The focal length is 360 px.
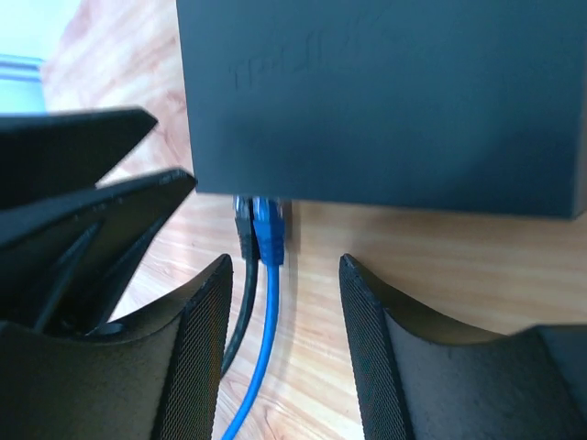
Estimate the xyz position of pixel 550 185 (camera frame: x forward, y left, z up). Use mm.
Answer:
(73, -54, 7)

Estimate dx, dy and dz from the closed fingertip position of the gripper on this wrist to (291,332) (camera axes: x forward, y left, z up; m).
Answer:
(0.037, -0.002, -0.039)

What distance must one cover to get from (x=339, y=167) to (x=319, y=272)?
65 mm

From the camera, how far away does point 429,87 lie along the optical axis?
8.8cm

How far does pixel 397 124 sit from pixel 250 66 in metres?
0.069

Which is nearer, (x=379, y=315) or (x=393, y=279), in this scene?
(x=379, y=315)

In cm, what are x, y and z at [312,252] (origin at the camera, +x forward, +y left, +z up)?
(16.5, -1.1, -1.6)

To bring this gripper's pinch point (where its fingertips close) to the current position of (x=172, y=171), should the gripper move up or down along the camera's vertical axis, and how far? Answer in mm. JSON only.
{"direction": "up", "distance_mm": 37}

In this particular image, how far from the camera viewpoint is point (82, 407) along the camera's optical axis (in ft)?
0.154

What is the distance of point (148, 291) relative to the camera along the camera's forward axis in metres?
0.338

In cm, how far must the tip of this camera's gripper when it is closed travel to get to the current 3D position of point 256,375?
7.3

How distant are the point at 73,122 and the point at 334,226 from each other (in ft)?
0.372

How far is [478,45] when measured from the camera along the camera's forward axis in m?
0.078

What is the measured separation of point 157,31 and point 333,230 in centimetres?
19.5

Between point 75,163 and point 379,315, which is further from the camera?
point 75,163

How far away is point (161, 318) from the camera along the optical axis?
82 millimetres

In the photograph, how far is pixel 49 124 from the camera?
134 mm

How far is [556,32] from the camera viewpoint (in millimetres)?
68

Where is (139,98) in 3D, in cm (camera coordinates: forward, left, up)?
(28.2, 12.0, 9.6)

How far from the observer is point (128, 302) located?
39.3cm

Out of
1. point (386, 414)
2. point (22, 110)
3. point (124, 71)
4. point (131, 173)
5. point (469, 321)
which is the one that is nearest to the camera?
point (386, 414)

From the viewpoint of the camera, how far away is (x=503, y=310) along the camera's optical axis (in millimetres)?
107

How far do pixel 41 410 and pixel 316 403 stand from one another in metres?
0.164

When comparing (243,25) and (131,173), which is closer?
(243,25)

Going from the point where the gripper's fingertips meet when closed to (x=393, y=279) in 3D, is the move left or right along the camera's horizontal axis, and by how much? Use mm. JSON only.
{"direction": "right", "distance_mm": 41}

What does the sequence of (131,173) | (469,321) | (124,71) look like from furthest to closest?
(131,173) > (124,71) > (469,321)

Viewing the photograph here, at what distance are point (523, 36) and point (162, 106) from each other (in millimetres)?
233
